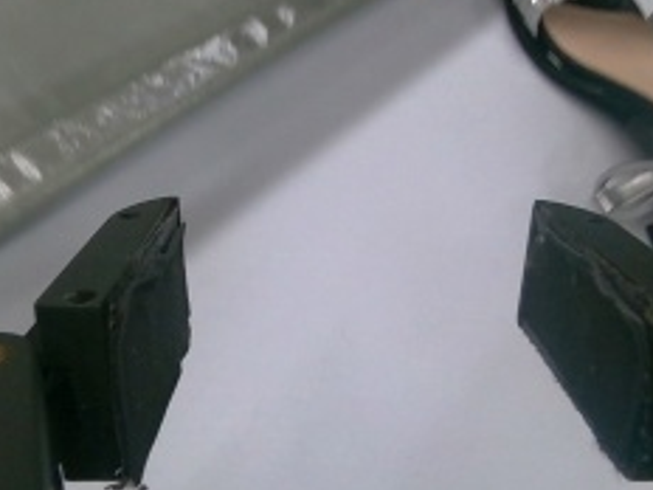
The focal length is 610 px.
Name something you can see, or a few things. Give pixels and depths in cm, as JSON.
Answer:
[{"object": "sandal", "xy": [626, 43], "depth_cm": 33.2}]

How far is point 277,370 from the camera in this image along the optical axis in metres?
0.21

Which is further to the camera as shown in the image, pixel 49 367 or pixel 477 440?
pixel 477 440

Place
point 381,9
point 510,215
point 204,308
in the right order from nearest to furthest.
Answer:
point 204,308
point 510,215
point 381,9

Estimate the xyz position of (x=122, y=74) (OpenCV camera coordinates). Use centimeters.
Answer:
(-8.4, -7.0, 25.1)

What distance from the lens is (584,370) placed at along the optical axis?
0.294 ft

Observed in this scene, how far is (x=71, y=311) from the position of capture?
2.80 inches

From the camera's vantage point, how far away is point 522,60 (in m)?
0.33

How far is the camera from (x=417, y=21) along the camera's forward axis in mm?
321

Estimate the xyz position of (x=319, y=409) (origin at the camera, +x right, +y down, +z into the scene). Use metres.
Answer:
(-0.002, 0.058, 0.213)

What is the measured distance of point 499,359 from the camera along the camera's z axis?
0.24 m

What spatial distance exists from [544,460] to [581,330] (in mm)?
161

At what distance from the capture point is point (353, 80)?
0.29m

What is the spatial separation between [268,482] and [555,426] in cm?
11.5

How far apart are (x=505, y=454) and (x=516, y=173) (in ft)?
0.43

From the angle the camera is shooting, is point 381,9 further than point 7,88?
Yes

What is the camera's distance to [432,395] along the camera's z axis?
227mm

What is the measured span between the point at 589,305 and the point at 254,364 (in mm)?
144
